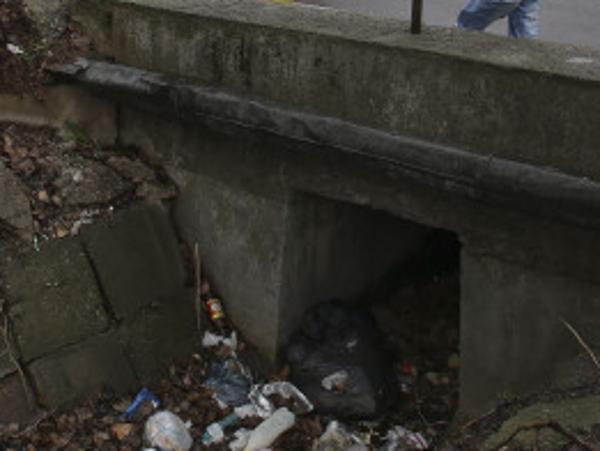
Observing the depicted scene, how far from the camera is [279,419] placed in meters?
6.02

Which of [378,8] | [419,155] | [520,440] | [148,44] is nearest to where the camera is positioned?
[520,440]

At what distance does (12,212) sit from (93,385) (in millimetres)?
977

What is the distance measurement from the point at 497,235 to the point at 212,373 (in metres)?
1.82

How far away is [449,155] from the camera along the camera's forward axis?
5.41 metres

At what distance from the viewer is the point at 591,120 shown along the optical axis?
510 cm

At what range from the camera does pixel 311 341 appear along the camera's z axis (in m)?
6.52

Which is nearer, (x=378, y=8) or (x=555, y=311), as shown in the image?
(x=555, y=311)

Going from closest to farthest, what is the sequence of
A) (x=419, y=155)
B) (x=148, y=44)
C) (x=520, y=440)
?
1. (x=520, y=440)
2. (x=419, y=155)
3. (x=148, y=44)

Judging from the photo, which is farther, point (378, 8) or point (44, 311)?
point (378, 8)

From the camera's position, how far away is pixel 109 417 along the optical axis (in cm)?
589

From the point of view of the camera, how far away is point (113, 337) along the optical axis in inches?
241

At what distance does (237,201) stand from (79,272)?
39.0 inches

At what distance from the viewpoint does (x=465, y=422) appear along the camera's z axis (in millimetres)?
5777

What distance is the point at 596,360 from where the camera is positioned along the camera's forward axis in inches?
196

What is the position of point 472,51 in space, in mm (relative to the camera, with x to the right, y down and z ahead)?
(806, -817, 5479)

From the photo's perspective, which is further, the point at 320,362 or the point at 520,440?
the point at 320,362

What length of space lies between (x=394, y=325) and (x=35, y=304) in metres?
2.20

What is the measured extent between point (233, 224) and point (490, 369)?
1623mm

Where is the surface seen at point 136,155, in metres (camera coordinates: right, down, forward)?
(-0.96, -0.41, 6.74)

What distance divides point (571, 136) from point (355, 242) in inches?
74.8

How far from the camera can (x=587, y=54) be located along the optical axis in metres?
5.44

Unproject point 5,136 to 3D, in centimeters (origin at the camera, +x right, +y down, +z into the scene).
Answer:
(-163, -49, 630)
